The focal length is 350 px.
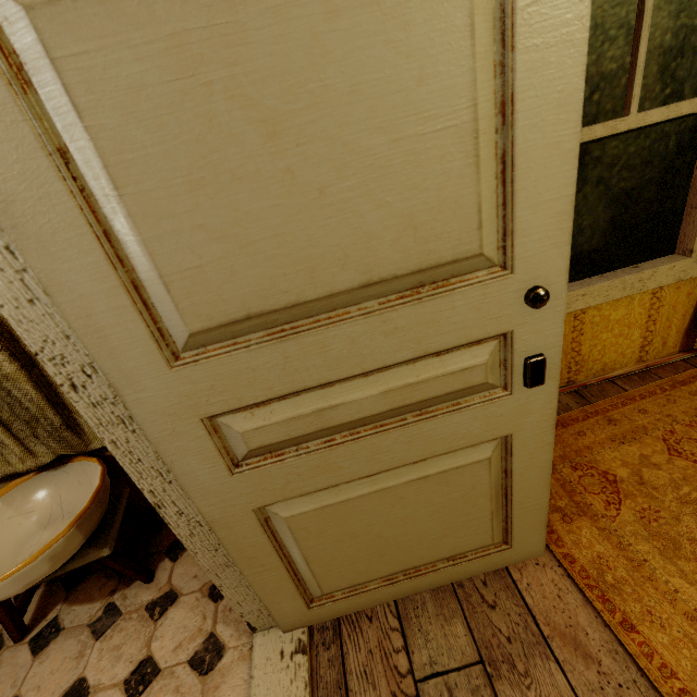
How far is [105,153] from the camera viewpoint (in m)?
0.60

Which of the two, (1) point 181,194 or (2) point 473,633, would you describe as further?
(2) point 473,633

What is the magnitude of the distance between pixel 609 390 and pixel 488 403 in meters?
1.68

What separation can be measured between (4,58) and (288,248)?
0.51m

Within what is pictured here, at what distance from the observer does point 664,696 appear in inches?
41.4

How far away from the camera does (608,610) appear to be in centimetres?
125

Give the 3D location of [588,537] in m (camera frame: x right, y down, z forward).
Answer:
(1.01, 0.80, 1.47)

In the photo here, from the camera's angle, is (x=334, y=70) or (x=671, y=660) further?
(x=671, y=660)

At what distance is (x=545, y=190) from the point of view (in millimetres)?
746

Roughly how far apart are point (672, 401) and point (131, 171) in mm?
2660

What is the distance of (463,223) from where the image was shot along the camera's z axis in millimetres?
752

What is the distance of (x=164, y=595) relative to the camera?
66.3 inches

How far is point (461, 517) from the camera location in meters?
1.23

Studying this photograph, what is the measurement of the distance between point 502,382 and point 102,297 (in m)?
1.01

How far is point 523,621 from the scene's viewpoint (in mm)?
1292

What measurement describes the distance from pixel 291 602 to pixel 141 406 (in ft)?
3.24

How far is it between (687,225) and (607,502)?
1.54m

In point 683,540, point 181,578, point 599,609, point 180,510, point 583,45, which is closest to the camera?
point 583,45

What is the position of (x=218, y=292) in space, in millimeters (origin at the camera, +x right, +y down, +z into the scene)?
(-276, -119, 739)

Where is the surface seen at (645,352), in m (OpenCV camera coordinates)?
(1.85, 0.02, 2.17)

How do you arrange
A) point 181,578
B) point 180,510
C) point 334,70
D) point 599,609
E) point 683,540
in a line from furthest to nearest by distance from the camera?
point 181,578
point 683,540
point 599,609
point 180,510
point 334,70

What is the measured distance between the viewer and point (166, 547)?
191 centimetres

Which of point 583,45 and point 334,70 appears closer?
point 334,70
